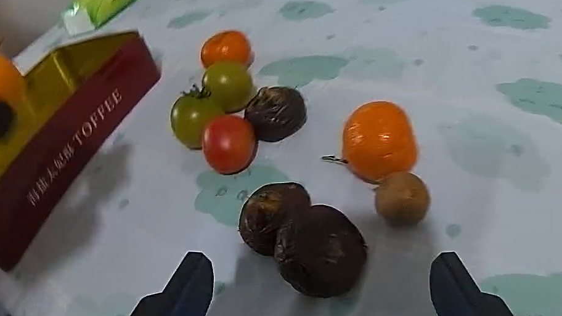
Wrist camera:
Does the green fruit @ (195, 109) appear somewhere other than left of the photo's centre?

No

Looking at this photo, which side of the green fruit @ (195, 109) holds the dark wrinkled fruit @ (321, 253), left or right?

Right

Which is safer from a crop that removes the bottom part of the photo, the green fruit @ (195, 109) or the dark wrinkled fruit @ (321, 253)?

The green fruit

If objects were handed over in order from the top of the image to the bottom, which of the green fruit @ (195, 109) or the dark wrinkled fruit @ (321, 253) would be handed over last?

The dark wrinkled fruit

After exchanging the positions of the green fruit @ (195, 109) and the dark wrinkled fruit @ (321, 253), would the camera see the dark wrinkled fruit @ (321, 253) as the more distant of the two?

Yes

